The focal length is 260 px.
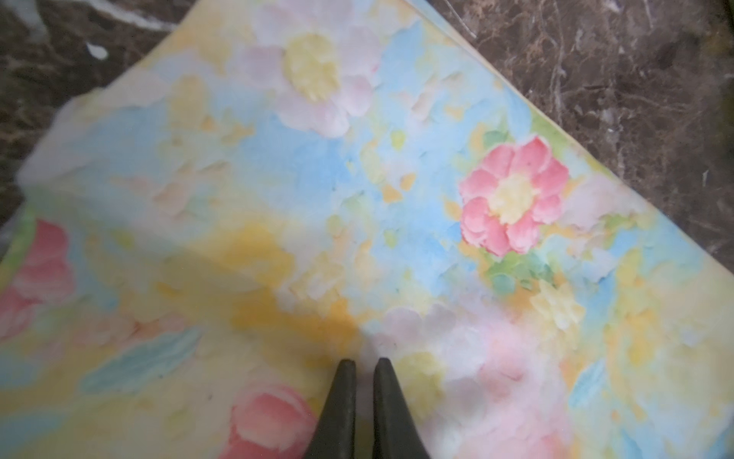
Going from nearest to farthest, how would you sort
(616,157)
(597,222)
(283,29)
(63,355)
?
(63,355)
(283,29)
(597,222)
(616,157)

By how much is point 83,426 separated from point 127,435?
0.038 ft

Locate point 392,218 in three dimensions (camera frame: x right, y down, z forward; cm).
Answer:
(1.1, -0.4, 10.2)

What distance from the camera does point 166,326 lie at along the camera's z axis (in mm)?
83

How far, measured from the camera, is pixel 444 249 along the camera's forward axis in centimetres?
10.4

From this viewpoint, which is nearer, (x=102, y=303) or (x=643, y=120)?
(x=102, y=303)

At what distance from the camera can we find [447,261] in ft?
0.341

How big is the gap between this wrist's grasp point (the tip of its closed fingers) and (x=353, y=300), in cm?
2.7

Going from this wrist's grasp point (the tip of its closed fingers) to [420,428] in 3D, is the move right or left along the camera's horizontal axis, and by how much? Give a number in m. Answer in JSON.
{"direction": "right", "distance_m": 0.020}

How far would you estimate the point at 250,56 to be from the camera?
0.097m

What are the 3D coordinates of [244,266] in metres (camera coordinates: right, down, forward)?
(-0.042, 0.012, 0.090)

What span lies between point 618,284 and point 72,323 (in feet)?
0.684

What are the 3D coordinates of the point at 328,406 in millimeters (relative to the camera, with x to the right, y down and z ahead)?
(-10, 46, 72)

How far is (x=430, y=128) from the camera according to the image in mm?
108

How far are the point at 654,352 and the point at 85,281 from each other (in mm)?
225

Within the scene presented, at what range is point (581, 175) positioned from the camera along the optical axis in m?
0.131

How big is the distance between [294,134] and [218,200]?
1.35 inches

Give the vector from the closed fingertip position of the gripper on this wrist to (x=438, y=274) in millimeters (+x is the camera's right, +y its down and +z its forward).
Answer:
(30, -35, 8)

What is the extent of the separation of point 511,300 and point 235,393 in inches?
4.16

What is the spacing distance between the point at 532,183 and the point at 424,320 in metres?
0.079

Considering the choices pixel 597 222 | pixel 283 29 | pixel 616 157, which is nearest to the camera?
pixel 283 29

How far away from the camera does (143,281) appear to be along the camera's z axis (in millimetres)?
83

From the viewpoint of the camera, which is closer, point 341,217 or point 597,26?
point 341,217

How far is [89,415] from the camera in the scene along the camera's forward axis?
73 mm

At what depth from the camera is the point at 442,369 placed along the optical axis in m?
0.095

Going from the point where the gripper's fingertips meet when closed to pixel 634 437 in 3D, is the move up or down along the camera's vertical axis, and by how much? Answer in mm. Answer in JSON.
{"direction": "down", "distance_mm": 30}

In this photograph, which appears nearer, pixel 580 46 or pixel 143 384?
pixel 143 384
